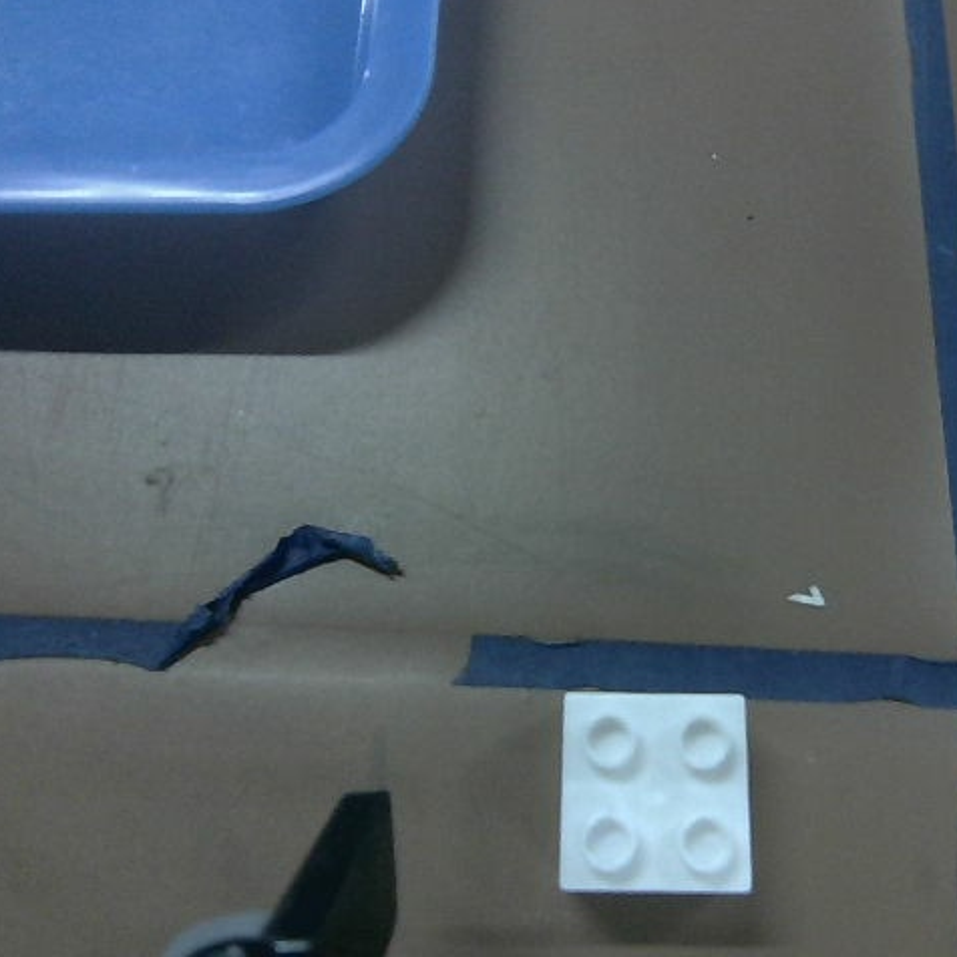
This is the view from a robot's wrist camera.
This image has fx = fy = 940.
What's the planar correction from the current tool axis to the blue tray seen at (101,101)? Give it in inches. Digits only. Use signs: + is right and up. -5.3, 5.5
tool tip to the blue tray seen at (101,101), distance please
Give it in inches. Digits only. 8.3
